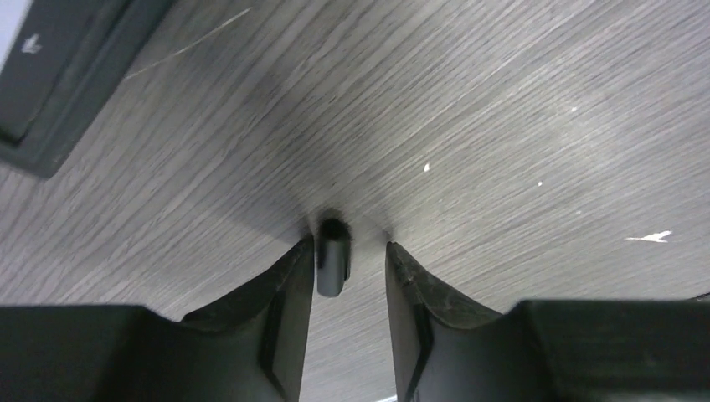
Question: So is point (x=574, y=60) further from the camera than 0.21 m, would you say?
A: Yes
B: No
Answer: B: No

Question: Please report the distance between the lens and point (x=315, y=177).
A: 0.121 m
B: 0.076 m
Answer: A: 0.121 m

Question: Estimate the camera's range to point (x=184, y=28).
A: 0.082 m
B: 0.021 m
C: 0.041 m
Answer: A: 0.082 m

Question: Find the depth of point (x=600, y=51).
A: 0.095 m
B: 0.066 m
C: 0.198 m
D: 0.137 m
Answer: A: 0.095 m

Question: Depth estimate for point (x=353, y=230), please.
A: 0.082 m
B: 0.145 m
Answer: B: 0.145 m

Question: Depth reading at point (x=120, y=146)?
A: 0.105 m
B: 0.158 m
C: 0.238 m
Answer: A: 0.105 m

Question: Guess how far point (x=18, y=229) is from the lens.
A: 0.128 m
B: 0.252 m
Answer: A: 0.128 m

